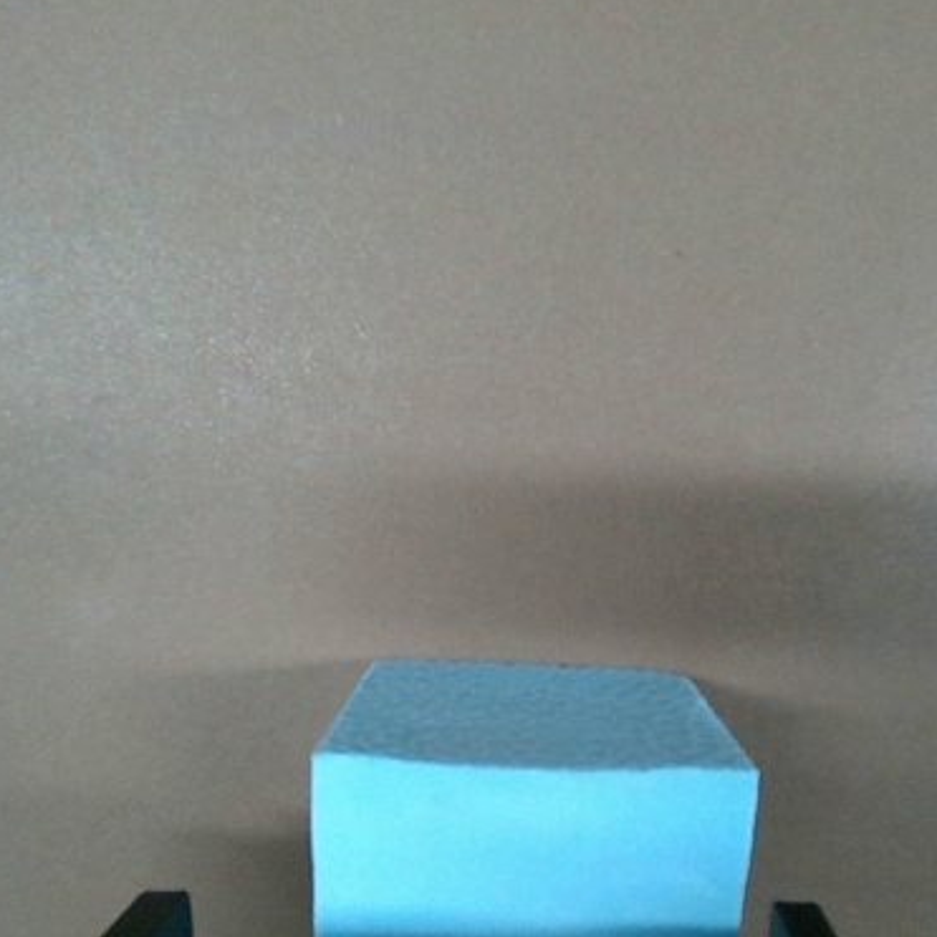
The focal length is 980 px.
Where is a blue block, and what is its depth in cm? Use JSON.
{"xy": [531, 832], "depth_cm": 12.3}
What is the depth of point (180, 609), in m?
0.179
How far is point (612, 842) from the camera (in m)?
0.124
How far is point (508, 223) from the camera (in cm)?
17.2
